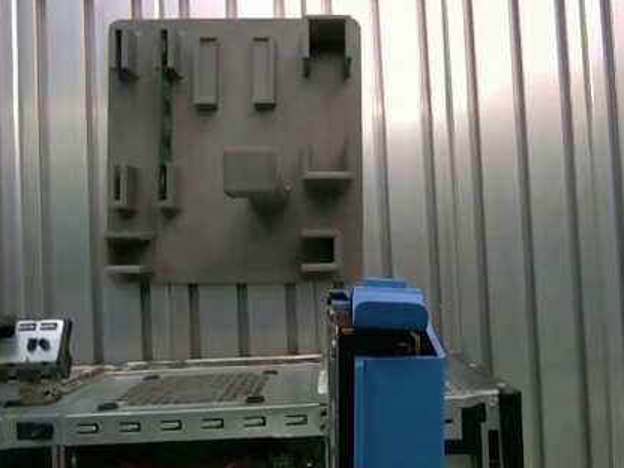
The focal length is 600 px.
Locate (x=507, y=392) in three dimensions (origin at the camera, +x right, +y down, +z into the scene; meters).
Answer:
(0.105, 0.085, 0.312)

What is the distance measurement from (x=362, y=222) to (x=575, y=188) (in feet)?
0.598

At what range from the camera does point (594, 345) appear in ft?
1.573

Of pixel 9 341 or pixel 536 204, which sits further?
pixel 536 204

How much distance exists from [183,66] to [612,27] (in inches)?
14.29

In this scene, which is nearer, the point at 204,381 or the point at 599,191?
the point at 204,381

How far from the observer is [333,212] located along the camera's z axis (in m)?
0.486

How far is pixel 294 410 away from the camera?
1.024 feet

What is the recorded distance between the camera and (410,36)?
498 mm

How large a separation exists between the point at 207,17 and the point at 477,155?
25.3 centimetres

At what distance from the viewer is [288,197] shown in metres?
0.487

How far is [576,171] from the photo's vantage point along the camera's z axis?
0.488m

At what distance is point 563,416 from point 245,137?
1.146 feet

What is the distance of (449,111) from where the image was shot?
0.494 meters

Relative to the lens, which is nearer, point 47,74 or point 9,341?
point 9,341

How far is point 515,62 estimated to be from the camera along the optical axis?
0.494 m

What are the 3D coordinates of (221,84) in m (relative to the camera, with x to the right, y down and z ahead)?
(-0.073, -0.121, 0.490)

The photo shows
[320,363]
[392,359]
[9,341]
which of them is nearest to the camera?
[392,359]

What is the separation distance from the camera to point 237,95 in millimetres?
489

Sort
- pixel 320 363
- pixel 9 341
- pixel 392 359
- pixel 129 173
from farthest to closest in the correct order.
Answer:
1. pixel 129 173
2. pixel 320 363
3. pixel 9 341
4. pixel 392 359

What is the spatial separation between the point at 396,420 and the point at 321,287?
1.188 ft

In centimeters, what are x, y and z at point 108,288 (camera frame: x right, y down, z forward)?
(-16.5, 4.5, 49.2)

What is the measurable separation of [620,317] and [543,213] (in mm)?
108
